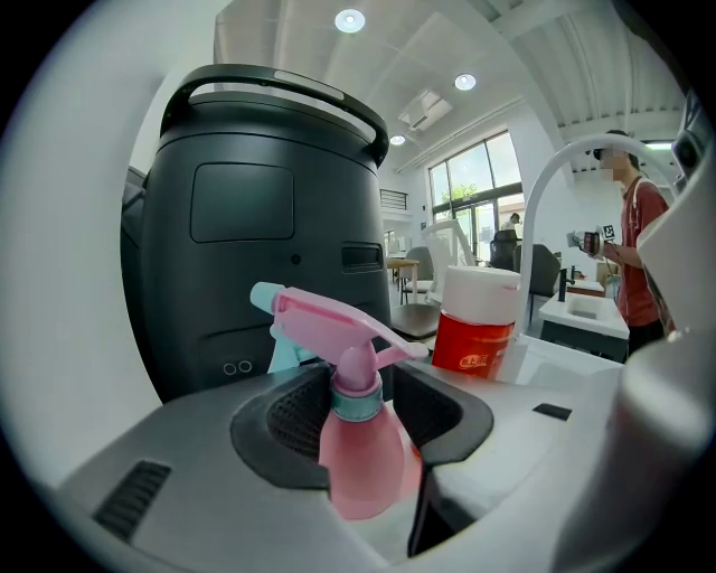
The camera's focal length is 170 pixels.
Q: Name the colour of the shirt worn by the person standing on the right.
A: Red
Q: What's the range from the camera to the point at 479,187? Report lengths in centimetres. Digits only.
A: 391.1
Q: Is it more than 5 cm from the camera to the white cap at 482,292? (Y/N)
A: Y
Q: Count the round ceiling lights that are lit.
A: Three
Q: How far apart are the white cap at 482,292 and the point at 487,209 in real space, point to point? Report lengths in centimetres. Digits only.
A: 568.2
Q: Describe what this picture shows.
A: A black gripper holds a pink spray bottle beside a red container with a white lid, with a large dark machine behind them and people in a bright room in the background.
